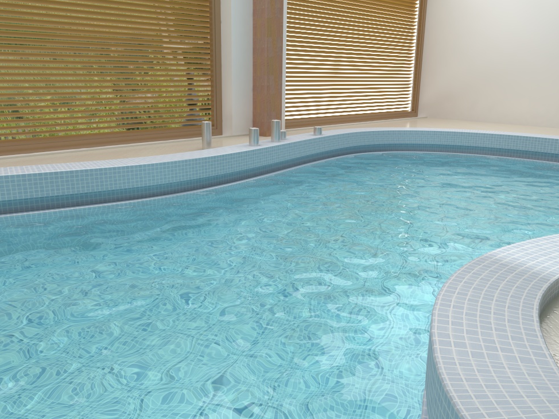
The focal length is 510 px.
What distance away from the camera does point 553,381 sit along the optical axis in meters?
1.40

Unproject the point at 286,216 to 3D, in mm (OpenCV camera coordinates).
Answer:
(55, 59, 4190)

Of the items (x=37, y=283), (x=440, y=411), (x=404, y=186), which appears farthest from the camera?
(x=404, y=186)

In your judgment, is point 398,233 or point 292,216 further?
point 292,216

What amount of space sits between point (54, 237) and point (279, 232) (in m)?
1.60

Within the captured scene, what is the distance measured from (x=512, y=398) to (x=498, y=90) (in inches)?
373

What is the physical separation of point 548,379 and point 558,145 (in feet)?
21.0

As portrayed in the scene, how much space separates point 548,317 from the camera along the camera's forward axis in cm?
195

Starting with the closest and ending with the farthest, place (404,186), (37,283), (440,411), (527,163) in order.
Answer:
(440,411) → (37,283) → (404,186) → (527,163)

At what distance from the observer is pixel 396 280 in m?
2.93

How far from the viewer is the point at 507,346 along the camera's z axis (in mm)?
1576

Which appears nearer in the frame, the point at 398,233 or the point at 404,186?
the point at 398,233

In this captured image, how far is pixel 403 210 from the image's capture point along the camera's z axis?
444 cm

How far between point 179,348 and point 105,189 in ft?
8.53

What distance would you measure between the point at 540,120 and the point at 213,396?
9.18 metres

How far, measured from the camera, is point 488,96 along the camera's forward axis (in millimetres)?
9809

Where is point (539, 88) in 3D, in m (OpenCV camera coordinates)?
(4.69, -2.19, 9.13)

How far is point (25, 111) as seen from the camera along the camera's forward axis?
13.4 meters

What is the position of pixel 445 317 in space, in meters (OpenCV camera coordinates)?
(0.58, 0.37, 1.77)

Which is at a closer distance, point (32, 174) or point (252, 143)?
point (32, 174)

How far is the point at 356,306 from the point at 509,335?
1.02m

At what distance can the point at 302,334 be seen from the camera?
2310 millimetres

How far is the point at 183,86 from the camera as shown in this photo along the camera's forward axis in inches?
275
